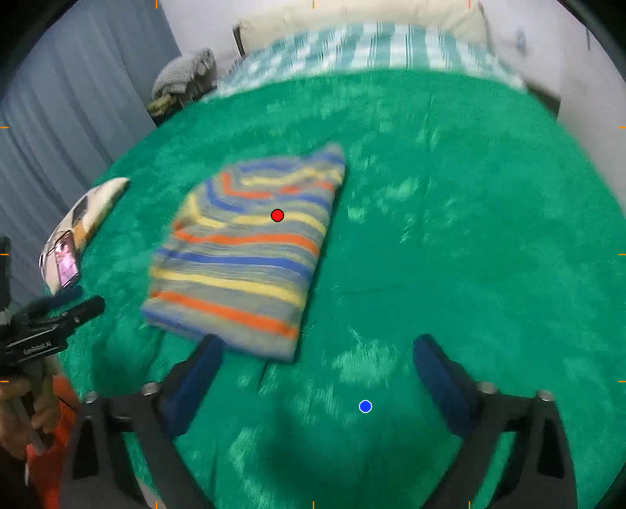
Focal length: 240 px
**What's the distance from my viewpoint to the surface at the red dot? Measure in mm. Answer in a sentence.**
In camera coordinates, the surface at the red dot has a depth of 230 millimetres.

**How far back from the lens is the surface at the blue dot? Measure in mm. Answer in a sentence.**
The distance between the lens and the surface at the blue dot is 136 millimetres.

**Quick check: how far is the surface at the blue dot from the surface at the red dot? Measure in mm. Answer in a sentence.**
The surface at the blue dot and the surface at the red dot sit about 184 millimetres from each other.

